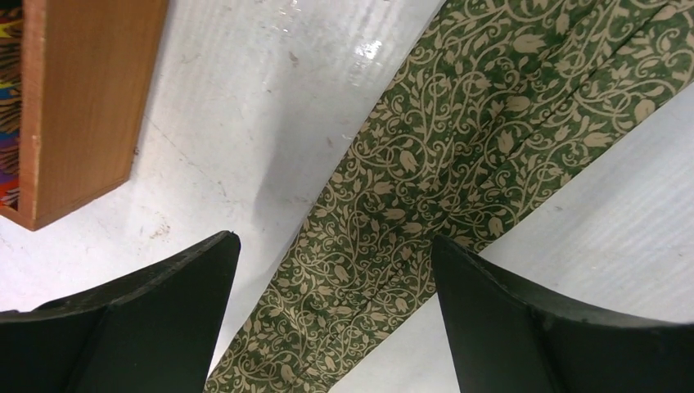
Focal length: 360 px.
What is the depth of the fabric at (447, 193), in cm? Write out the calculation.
Real size ≈ 7.1 cm
Edge pixels: (374, 107), (489, 243)
Size in pixels = √((489 − 374)² + (243 − 107)²) = 178 px
Depth = focal length × real size ÷ size in pixels = 360 × 7.1 ÷ 178 = 14.4 cm
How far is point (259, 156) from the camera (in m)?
0.153
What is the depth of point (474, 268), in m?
0.102
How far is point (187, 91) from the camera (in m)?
0.147
